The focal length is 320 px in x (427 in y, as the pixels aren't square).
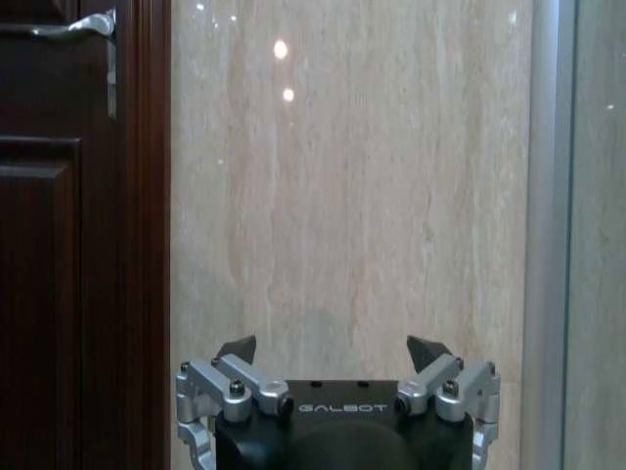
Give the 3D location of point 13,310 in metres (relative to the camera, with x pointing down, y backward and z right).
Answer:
(0.092, -0.528, -0.513)

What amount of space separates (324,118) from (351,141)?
0.149 feet

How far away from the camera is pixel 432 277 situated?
45.8 cm

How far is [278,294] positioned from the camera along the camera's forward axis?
0.447 m

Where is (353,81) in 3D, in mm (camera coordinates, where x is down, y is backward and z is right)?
(-167, -447, 52)

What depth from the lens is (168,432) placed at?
436mm

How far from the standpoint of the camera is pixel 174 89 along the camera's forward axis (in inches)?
17.09

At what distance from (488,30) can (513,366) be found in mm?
371

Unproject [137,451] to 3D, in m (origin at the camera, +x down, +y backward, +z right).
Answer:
(0.214, -0.417, -0.241)

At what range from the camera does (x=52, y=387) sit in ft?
1.753

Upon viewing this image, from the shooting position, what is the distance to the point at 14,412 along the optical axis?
1.749ft

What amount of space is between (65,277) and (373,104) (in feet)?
1.801

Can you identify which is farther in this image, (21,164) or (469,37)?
(21,164)

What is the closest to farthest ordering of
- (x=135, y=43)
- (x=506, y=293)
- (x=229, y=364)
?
(x=229, y=364) → (x=135, y=43) → (x=506, y=293)

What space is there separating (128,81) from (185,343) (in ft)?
0.902

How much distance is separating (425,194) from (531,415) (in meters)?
0.274

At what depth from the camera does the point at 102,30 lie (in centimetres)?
48.0

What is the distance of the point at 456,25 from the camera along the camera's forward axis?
17.86 inches

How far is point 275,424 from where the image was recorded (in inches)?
4.74

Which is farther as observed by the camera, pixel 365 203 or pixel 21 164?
pixel 21 164

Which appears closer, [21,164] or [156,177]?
[156,177]

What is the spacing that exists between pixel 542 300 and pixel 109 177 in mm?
682

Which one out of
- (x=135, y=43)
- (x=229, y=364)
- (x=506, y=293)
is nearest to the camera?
(x=229, y=364)
